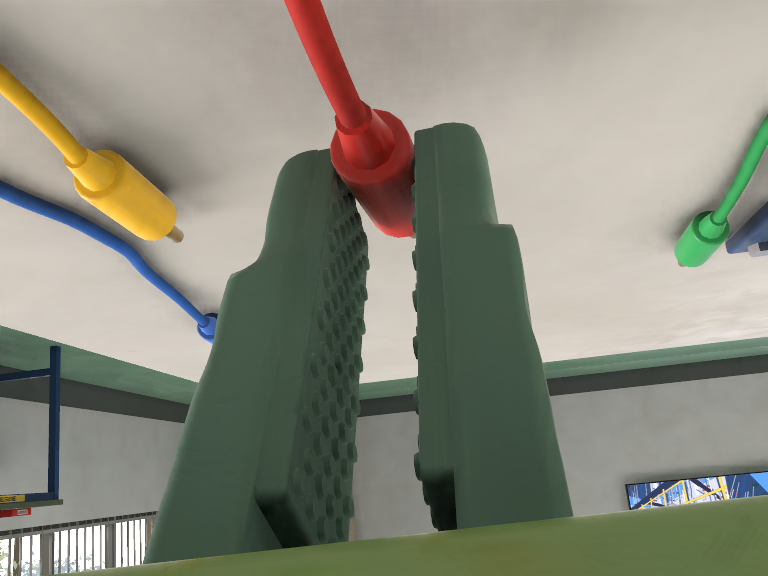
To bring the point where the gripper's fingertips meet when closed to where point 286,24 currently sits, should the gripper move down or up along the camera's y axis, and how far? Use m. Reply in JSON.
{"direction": "up", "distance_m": 0.020}

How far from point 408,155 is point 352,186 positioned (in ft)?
0.033

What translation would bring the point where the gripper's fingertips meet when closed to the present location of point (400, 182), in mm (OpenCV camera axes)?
(1, 11, -26)

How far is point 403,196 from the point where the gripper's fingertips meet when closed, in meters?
0.024

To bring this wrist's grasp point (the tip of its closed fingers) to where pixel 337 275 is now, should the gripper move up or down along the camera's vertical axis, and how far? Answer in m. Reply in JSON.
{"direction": "down", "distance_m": 0.026}

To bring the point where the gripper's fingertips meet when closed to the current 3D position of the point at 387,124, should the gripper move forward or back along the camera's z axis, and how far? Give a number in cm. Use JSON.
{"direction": "back", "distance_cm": 2.8}

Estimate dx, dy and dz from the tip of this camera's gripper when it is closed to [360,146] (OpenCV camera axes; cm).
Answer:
(-0.5, 0.7, -3.6)

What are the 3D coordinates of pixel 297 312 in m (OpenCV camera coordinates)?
(-0.011, 0.003, 0.092)

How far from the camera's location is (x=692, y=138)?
0.198 metres

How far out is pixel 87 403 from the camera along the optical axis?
535.9 centimetres

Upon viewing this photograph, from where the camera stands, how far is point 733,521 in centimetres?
4.5

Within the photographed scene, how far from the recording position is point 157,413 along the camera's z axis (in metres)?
6.483

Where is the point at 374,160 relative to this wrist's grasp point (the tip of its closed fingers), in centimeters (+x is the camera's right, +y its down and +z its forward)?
(-0.3, 0.8, -3.1)

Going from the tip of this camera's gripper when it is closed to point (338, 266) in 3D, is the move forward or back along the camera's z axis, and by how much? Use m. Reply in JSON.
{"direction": "back", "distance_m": 0.035}

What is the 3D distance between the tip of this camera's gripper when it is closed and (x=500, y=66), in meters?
0.031

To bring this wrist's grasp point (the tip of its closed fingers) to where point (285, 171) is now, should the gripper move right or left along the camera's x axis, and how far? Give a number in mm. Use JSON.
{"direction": "left", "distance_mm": 18}

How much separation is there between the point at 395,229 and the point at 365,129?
0.115 ft

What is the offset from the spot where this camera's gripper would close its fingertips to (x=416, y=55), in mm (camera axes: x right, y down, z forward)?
(5, -18, 2)

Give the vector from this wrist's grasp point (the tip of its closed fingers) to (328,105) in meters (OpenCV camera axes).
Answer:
(-0.014, -0.013, 0.018)
